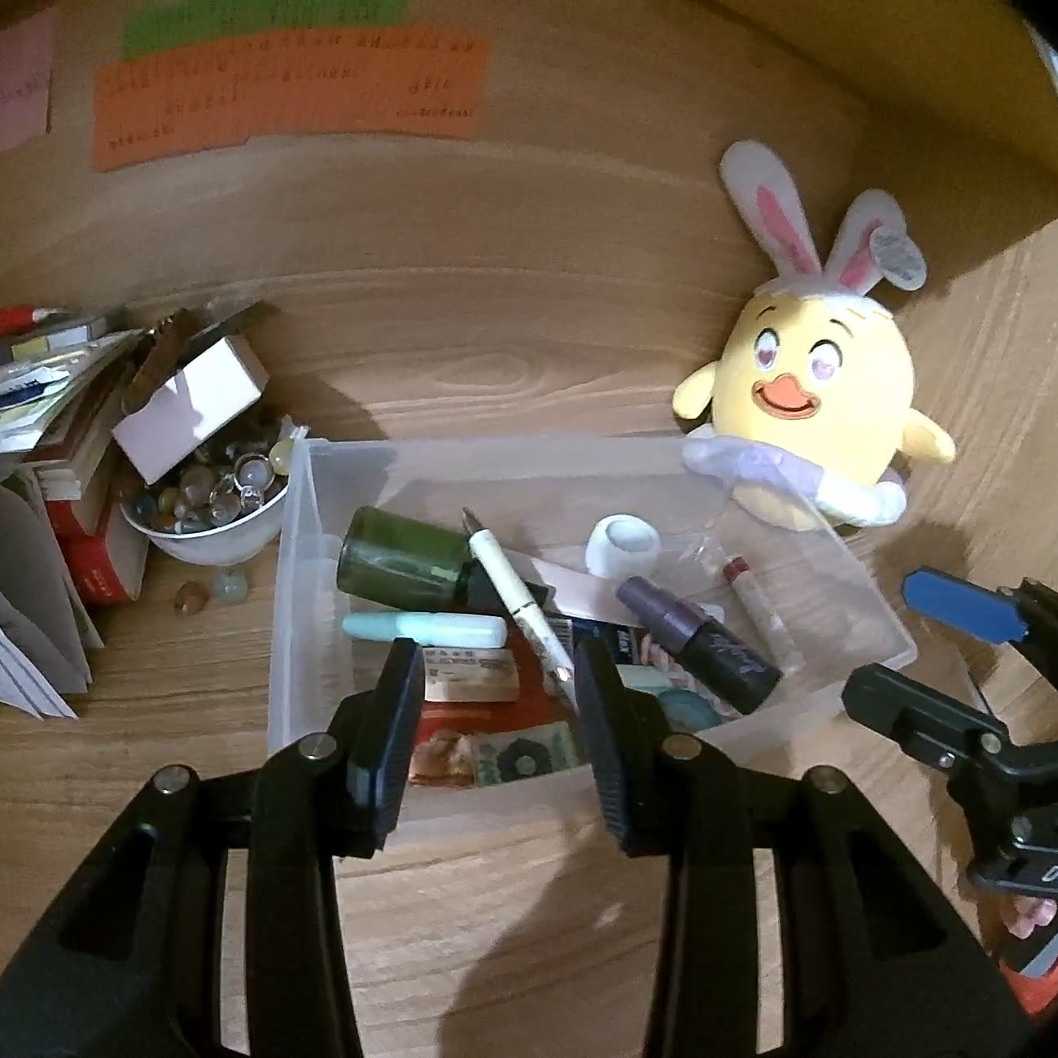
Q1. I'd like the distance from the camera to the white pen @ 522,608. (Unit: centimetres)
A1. 20.9

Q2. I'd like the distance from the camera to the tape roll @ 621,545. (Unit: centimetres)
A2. 27.2

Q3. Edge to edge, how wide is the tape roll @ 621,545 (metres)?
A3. 0.039

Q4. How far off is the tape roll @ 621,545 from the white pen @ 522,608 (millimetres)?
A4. 89

